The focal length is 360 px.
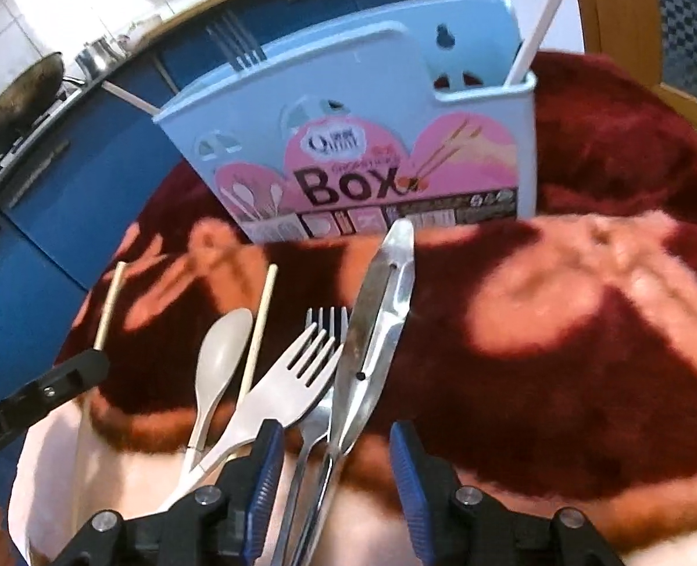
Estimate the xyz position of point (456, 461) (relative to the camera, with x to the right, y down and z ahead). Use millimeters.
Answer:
(38, 59, 106)

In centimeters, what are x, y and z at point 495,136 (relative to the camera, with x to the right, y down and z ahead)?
(6.5, -6.7, 14.0)

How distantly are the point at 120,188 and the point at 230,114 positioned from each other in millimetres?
540

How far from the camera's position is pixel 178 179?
1.239 feet

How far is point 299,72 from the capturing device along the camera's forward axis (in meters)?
0.13

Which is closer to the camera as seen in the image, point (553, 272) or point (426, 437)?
point (426, 437)

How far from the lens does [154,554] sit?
0.05 metres

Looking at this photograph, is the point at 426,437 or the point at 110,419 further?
the point at 110,419

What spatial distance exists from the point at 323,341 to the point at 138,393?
0.418 ft

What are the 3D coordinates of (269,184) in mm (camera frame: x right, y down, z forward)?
(-42, -54, 186)

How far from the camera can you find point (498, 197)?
166 millimetres

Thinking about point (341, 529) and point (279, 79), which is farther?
point (279, 79)

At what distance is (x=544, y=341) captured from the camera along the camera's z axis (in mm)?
123

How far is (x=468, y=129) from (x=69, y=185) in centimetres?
64.3

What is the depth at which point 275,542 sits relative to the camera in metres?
0.10

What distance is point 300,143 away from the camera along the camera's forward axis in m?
0.16

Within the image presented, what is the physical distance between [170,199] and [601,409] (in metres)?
0.40

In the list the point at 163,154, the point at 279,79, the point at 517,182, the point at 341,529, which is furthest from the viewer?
the point at 163,154

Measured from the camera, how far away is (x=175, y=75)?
20.40 inches

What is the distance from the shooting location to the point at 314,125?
0.15m

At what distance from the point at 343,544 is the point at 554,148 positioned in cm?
25.3

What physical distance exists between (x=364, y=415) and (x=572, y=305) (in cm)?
9.7

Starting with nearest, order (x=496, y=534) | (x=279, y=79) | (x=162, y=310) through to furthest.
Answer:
(x=496, y=534) → (x=279, y=79) → (x=162, y=310)
